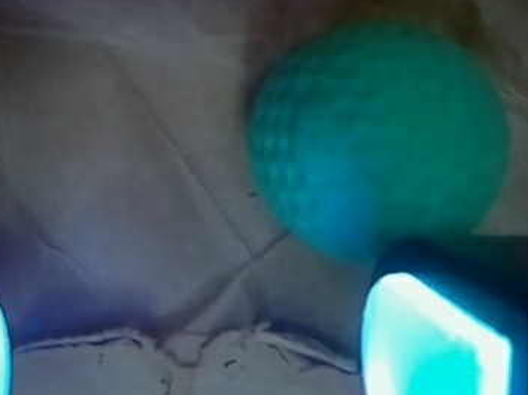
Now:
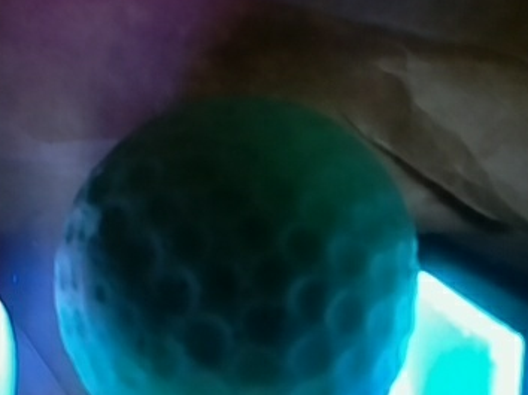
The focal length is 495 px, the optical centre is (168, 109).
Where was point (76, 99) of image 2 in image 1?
[234, 4]
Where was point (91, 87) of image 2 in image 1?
out of view
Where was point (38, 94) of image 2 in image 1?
[206, 0]
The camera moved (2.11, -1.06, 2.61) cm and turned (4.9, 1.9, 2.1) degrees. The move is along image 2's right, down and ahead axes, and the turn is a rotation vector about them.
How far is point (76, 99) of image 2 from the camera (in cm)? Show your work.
Match in image 1: (234, 4)
Lens distortion: small
Corrected for the turn = (234, 4) rotated by (-4.9, -1.9, -2.1) degrees = (213, 46)
Disparity in x = 213 − 76 = 137 px
Pixels from centre = 213 − 168 = 45 px
Depth = (focal length × move right − pixels from centre × move ahead) ÷ disparity = (495 × 2.11 − 45 × 2.61) ÷ 137 = (1044.45 − 117.45) ÷ 137 = 927 ÷ 137 = 6.8 cm
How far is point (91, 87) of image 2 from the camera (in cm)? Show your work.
Match in image 1: out of view, so can't triangulate
Estimated depth ≈ 6.7 cm
